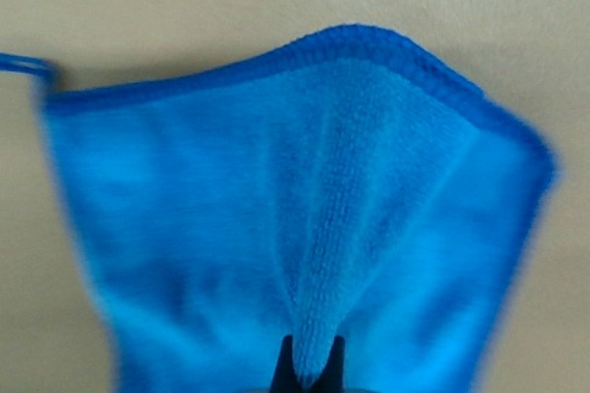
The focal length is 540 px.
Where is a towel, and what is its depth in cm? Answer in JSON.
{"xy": [327, 186], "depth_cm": 16.1}
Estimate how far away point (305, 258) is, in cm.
15.6
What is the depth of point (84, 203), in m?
0.202
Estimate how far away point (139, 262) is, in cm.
20.7
